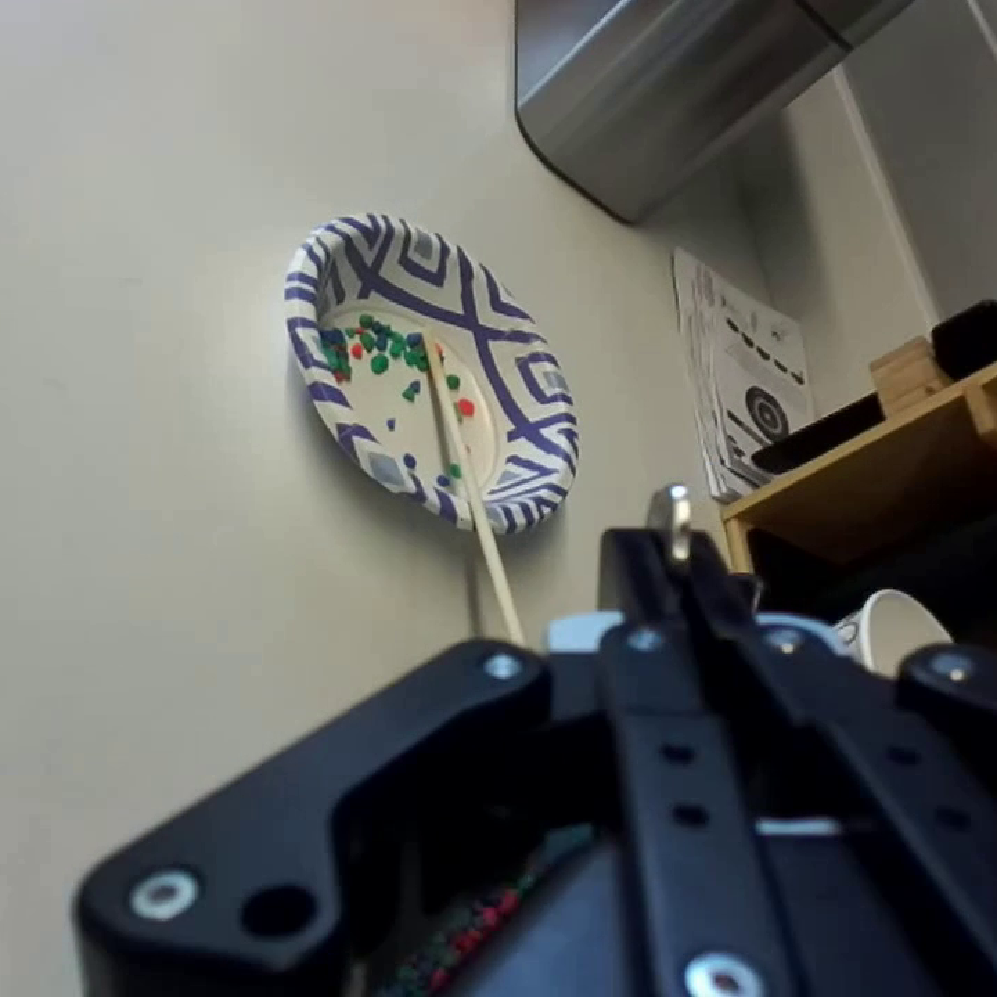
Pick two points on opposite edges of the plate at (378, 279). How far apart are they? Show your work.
Actual size ~ 14.5 cm
Edges: (308, 235), (550, 513)
Apparent size = sqrt((550 - 308)**2 + (513 - 235)**2) = 369 px
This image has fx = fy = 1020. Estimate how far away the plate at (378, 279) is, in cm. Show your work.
Distance from the camera = focal length * actual size / apparent size = 1020 * 14.5 / 369 = 40.1 cm
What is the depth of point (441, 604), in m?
0.403
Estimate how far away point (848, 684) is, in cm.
12.1
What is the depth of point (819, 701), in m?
0.114
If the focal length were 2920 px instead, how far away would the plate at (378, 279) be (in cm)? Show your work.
Distance from the camera = focal length * actual size / apparent size = 2920 * 14.5 / 369 = 114.7 cm
